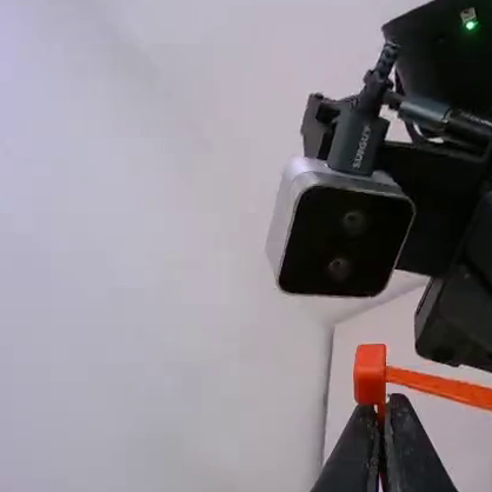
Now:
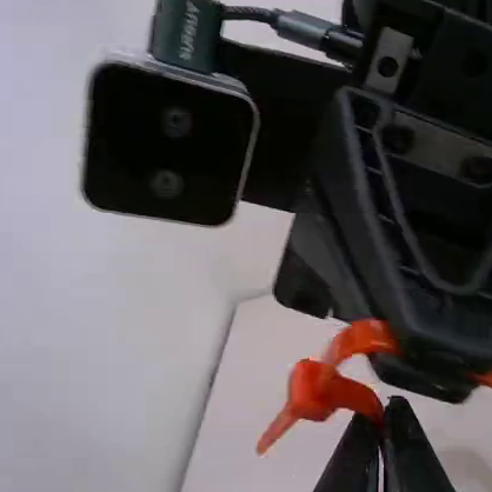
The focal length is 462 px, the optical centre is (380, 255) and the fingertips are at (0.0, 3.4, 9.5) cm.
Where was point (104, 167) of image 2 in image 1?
[295, 262]
